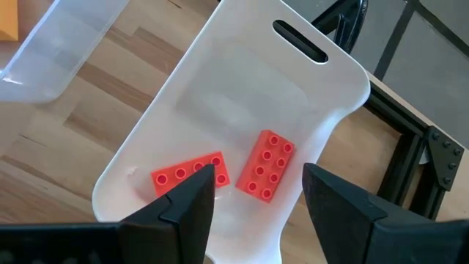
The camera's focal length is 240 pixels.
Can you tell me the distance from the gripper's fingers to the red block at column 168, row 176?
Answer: Straight-line range from the fingertips to the red block at column 168, row 176: 12.1 cm.
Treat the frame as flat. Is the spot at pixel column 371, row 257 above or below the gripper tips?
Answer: In the frame, the spot at pixel column 371, row 257 is below the gripper tips.
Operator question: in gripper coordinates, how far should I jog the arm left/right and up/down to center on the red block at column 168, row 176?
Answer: To line the gripper up with the red block at column 168, row 176 in its own frame, it should move 7.1 cm left and 5.2 cm down.
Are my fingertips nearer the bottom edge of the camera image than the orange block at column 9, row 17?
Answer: Yes.
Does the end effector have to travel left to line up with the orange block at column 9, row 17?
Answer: yes
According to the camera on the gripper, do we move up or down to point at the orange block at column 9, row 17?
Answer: In image space, the end effector points at the orange block at column 9, row 17 after moving up.
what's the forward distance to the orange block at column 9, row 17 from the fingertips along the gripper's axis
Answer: Only counting the approach direction, the orange block at column 9, row 17 is forward of the fingertip plane by 11.0 cm.
